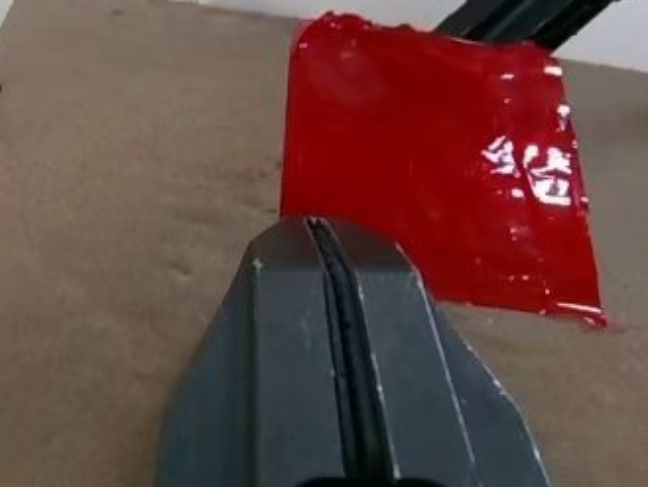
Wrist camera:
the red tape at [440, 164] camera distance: 12.1 cm.
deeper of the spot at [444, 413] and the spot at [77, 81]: The spot at [77, 81].
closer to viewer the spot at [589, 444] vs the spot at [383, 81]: The spot at [589, 444].
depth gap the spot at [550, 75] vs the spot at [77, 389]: 4.9 cm.
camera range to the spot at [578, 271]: 11.4 cm.
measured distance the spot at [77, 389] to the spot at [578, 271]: 7.0 cm.
